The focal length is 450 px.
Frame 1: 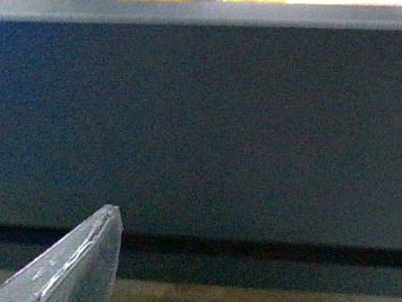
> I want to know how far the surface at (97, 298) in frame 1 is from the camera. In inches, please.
approx. 4 in
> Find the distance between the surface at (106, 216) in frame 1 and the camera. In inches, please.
approx. 4 in
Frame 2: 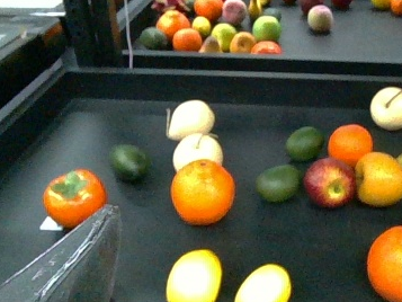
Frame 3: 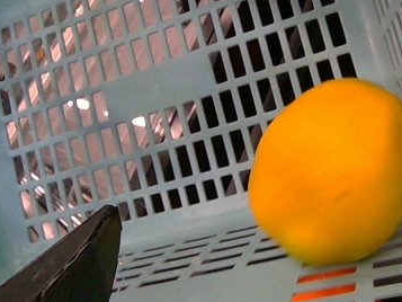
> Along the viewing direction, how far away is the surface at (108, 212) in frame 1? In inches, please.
approx. 4 in
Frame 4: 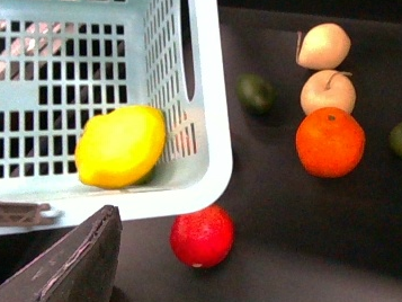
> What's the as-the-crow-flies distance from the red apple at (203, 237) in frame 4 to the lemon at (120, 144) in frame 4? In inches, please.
approx. 6 in
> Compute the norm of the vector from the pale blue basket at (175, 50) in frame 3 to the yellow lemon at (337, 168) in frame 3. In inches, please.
approx. 7 in
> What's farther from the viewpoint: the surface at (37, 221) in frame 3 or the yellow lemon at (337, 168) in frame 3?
the surface at (37, 221) in frame 3
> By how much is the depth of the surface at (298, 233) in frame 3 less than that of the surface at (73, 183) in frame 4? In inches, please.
11 in
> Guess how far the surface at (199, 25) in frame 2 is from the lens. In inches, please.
approx. 52 in
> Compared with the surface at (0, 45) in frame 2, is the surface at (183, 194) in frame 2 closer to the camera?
yes
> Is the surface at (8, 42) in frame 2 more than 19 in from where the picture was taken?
yes
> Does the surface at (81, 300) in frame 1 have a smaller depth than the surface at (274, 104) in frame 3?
yes
